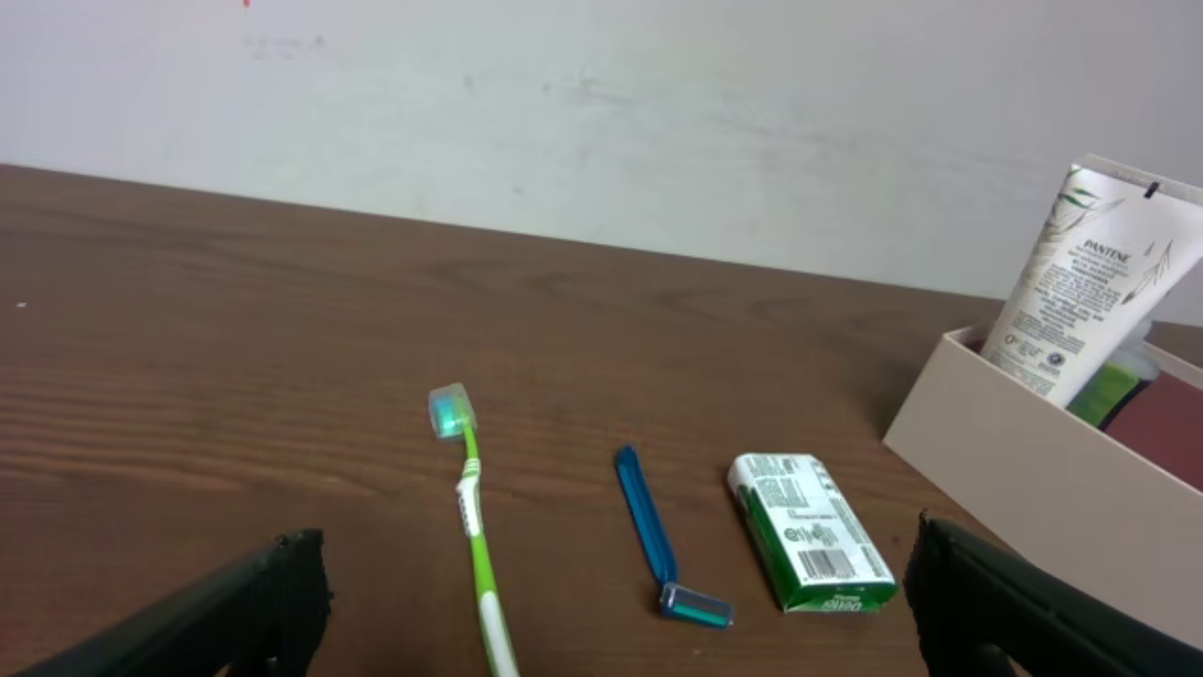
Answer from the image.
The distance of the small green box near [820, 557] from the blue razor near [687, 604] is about 71 millimeters.
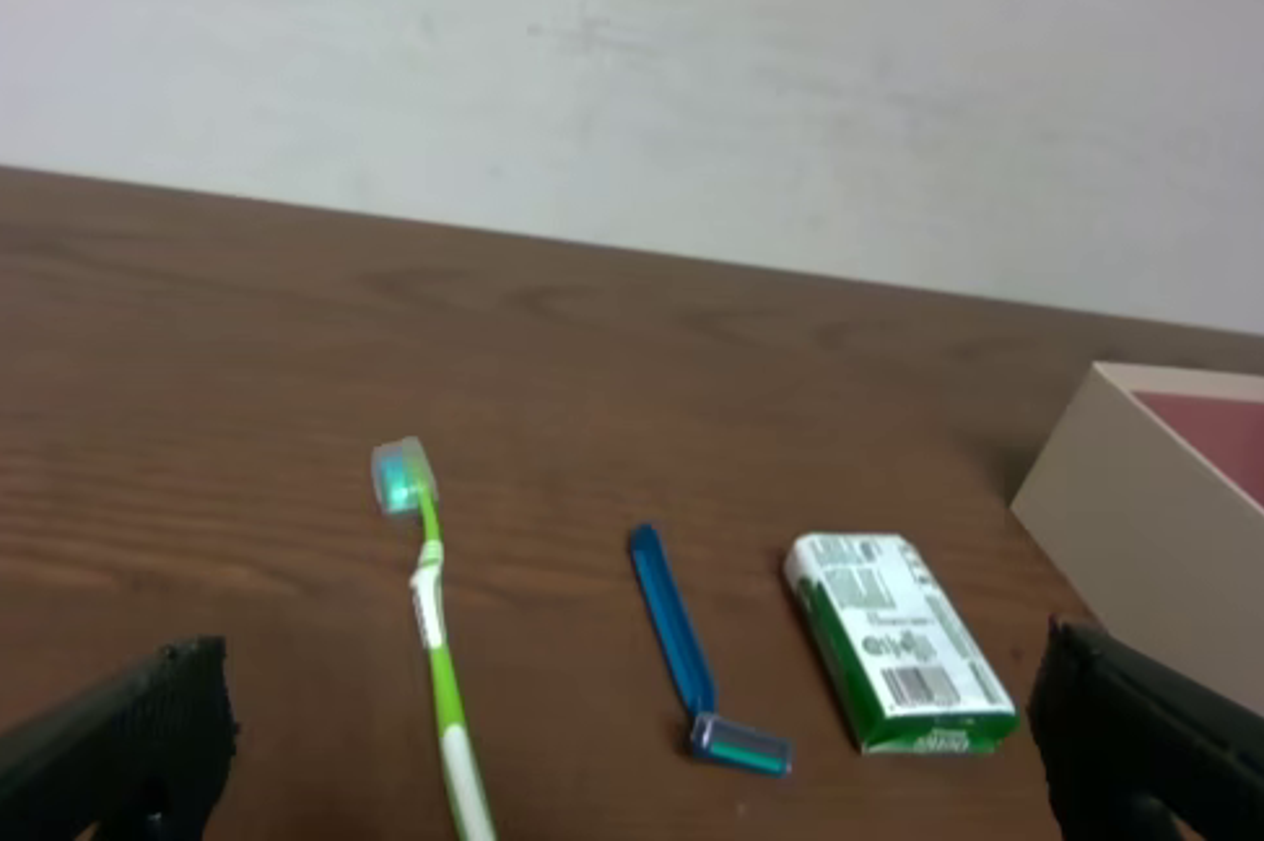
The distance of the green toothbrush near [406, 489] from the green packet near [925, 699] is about 210 millimeters.
